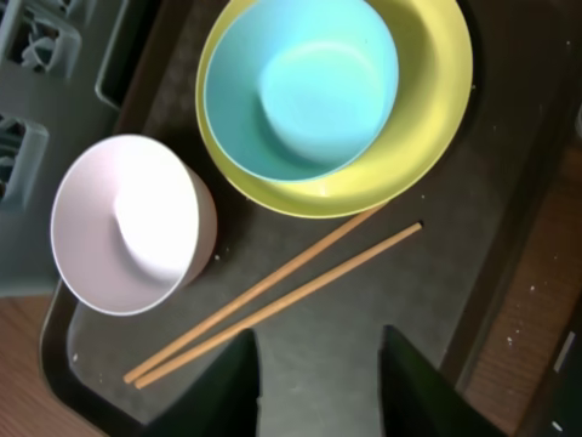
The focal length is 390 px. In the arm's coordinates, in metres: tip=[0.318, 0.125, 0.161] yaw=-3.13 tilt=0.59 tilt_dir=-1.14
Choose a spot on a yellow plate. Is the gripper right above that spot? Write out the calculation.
Yellow plate: at (427, 24)
Where the gripper would land: (380, 298)
Error right in the image ≈ 0.034 m
Error up in the image ≈ 0.172 m
Image right, in the arm's axes = (cos(yaw), sin(yaw)) = (cos(-3.13), sin(-3.13)) = (-1.000, -0.012)
Image up, in the arm's axes = (-sin(yaw), cos(yaw)) = (0.012, -1.000)
Move = error right × image right + error up × image up = 0.034 × (-1.000, -0.012) + 0.172 × (0.012, -1.000) = (-0.032, -0.172) m
New position = tip + move = (0.318, 0.125) + (-0.032, -0.172) = (0.286, -0.047) m
Distance to move = √((-0.032)² + (-0.172)²) = 0.175 m
Lined up (within 0.02 m)? 0.175 ≥ 0.02, so no
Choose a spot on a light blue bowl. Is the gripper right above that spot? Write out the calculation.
Light blue bowl: at (303, 77)
Where the gripper would land: (380, 298)
Error right in the image ≈ -0.049 m
Error up in the image ≈ 0.151 m
Image right, in the arm's axes = (cos(yaw), sin(yaw)) = (cos(-3.13), sin(-3.13)) = (-1.000, -0.012)
Image up, in the arm's axes = (-sin(yaw), cos(yaw)) = (0.012, -1.000)
Move = error right × image right + error up × image up = -0.049 × (-1.000, -0.012) + 0.151 × (0.012, -1.000) = (0.051, -0.150) m
New position = tip + move = (0.318, 0.125) + (0.051, -0.150) = (0.369, -0.025) m
Distance to move = √(0.051² + (-0.150)²) = 0.158 m
Lined up (within 0.02 m)? 0.158 ≥ 0.02, so no
